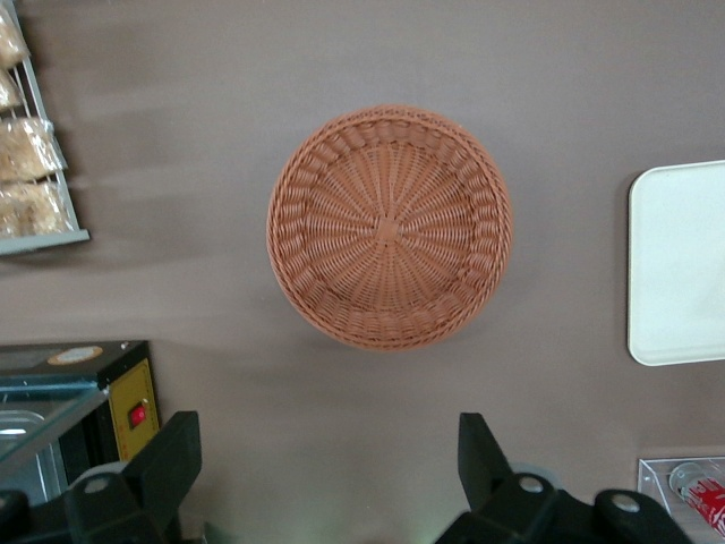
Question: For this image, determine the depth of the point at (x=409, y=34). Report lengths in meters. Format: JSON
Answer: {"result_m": 0.531}

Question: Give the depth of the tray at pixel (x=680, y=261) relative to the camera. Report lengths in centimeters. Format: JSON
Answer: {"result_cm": 57.4}

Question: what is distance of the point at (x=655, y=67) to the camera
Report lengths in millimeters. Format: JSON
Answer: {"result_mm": 531}

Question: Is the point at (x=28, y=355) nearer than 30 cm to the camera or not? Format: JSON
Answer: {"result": false}

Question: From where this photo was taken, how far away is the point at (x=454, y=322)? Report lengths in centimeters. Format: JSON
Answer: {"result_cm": 54.8}

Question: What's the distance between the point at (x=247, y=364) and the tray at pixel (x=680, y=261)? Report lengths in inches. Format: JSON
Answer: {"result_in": 23.6}

